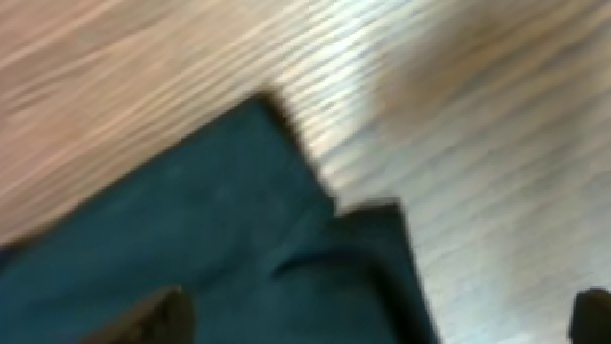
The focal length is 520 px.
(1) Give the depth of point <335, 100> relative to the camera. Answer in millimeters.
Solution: Roughly 214 millimeters.
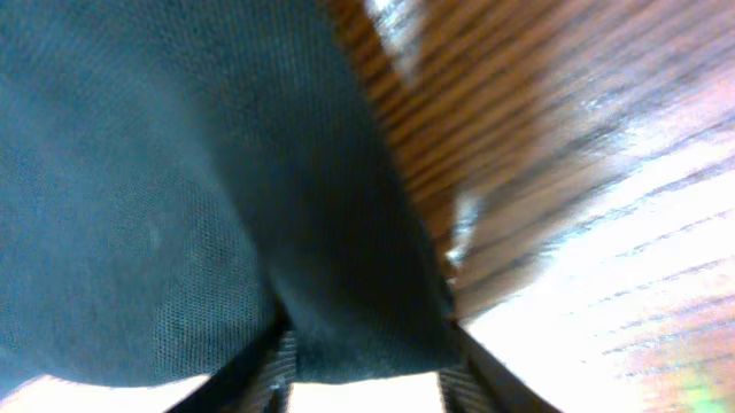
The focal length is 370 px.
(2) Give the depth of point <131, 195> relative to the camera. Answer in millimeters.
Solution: Roughly 80 millimeters.
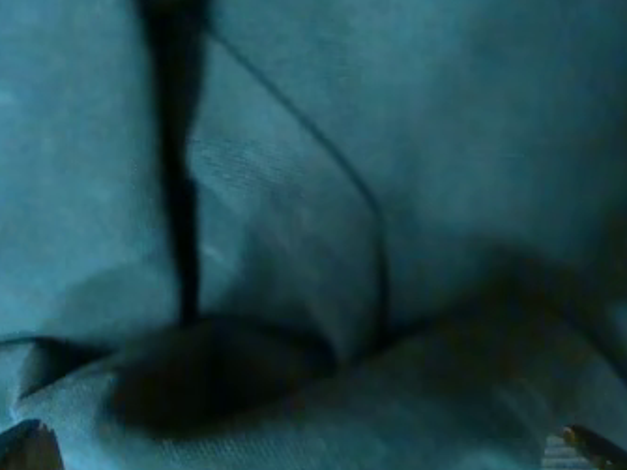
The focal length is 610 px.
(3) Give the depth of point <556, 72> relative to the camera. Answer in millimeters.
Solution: Roughly 103 millimeters.
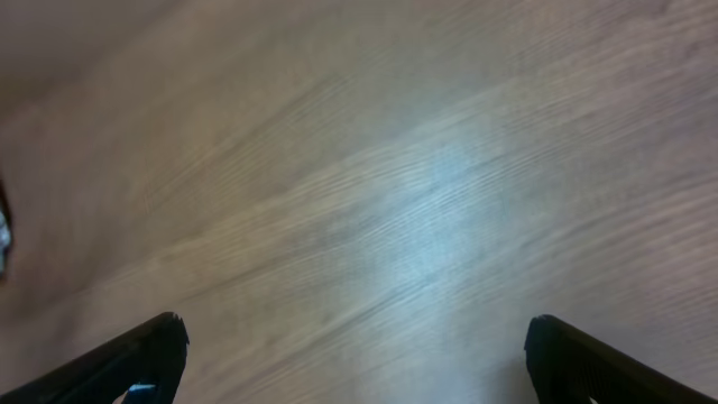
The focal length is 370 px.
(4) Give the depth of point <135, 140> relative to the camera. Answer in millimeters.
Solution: Roughly 560 millimeters.
